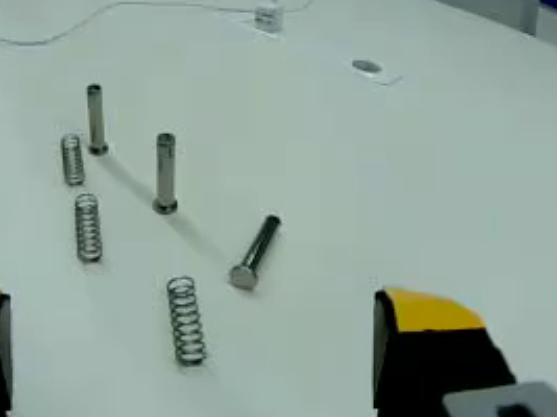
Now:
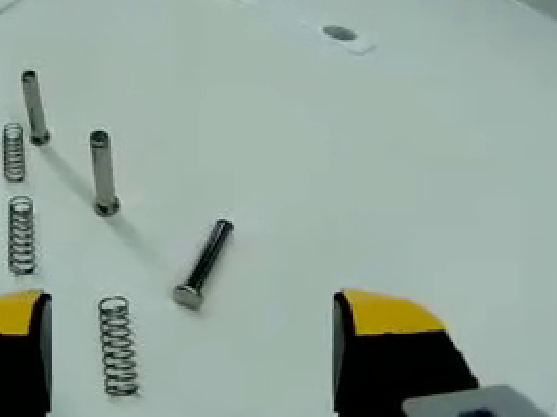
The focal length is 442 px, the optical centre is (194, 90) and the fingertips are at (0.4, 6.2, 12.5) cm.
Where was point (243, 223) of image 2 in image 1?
[288, 219]
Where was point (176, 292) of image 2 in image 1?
[233, 275]
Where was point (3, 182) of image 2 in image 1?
[63, 185]
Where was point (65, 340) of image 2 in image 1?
[133, 317]
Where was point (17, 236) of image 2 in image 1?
[83, 230]
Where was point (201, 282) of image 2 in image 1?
[255, 266]
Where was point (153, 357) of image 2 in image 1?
[216, 331]
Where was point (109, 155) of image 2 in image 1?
[173, 157]
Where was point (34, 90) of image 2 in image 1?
[98, 103]
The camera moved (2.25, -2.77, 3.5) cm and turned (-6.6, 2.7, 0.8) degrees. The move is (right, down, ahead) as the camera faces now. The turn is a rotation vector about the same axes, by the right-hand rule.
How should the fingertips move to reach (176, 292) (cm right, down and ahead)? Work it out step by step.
Same point in image 1: (233, 275)
Lens distortion: large, but it has little effect on this depth
Without the rotation = (233, 275) rotated by (6.6, -2.7, -0.8) degrees = (213, 217)
Disparity in y = 217 - 292 = -75 px
Pixels from centre = 217 - 90 = 127 px
Depth = (focal length * move down - pixels from centre * move ahead) / disparity = (442 * (-2.77) - 127 * 3.5) / (-75) = (-1224.34 - 444.5) / (-75) = -1668.84 / (-75) = 22.3 cm
Right of the camera ~ -1.0 cm
Down from the camera ~ 11.1 cm
Offset = (right, down, depth) - fingertips = (-1.0, 11.1, 22.3) - (0.4, 6.2, 12.5) = (-1.4, 4.9, 9.8) cm
Would the fingertips close on that exact spot? no
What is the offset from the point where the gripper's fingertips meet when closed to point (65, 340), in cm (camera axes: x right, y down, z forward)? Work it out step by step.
Same point in image 1: (133, 317)
Lens distortion: too large to triangulate
Depth by eye ~ 19.1 cm
Right of the camera ~ -6.5 cm
Down from the camera ~ 12.7 cm
Offset = (right, down, depth) - fingertips = (-6.5, 12.7, 19.1) - (0.4, 6.2, 12.5) = (-6.9, 6.5, 6.6) cm
Would the fingertips close on that exact spot? no
